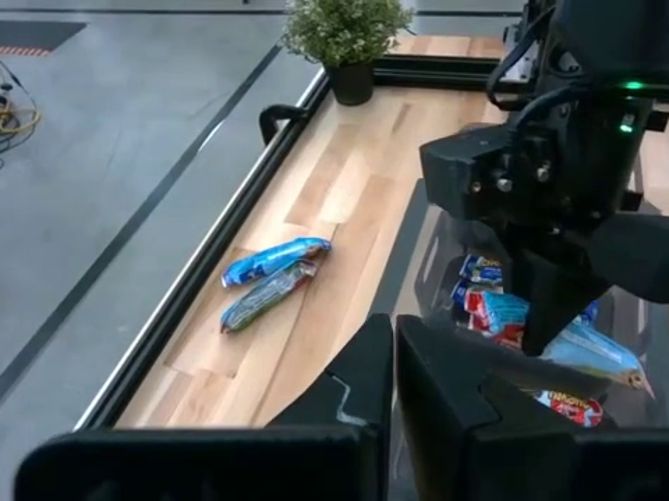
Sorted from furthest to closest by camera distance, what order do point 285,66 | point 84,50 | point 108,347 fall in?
point 84,50 → point 285,66 → point 108,347

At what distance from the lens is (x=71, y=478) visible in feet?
0.12

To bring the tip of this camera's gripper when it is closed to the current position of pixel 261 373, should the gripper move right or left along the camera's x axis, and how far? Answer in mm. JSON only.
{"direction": "left", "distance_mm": 89}

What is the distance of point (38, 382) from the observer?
1534 millimetres

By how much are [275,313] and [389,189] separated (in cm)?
23.1

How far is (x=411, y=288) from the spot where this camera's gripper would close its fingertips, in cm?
40.2

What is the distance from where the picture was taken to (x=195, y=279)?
0.55 meters

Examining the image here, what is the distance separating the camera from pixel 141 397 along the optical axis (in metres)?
0.47

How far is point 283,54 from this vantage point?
8.874 ft

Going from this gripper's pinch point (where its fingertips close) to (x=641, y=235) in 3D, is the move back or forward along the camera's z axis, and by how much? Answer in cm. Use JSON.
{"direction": "forward", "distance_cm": 6.6}

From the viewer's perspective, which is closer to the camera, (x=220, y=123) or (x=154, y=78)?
(x=220, y=123)

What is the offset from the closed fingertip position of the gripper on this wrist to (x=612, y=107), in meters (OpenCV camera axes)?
(0.116, -0.087, 0.097)

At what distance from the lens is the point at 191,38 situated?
305.2cm

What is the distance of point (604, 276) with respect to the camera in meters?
0.19

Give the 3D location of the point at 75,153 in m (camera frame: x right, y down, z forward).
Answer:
(-1.353, -0.507, 2.405)

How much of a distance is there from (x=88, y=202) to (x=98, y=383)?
38.62 inches

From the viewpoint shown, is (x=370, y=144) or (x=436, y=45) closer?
(x=370, y=144)

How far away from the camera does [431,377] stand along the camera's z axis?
72mm

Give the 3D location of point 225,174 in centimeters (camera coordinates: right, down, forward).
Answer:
(-49.5, -34.5, 207.5)

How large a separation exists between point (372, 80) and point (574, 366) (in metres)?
0.59

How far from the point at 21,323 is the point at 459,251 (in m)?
1.81

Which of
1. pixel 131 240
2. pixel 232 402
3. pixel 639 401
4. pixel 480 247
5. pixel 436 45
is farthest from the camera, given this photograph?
pixel 131 240

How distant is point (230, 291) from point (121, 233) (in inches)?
63.28

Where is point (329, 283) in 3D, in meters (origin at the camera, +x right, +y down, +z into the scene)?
(-0.005, 0.038, 0.527)

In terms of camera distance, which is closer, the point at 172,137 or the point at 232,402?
the point at 232,402

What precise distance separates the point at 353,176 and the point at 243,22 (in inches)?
114.57

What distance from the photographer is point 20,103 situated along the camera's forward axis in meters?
2.85
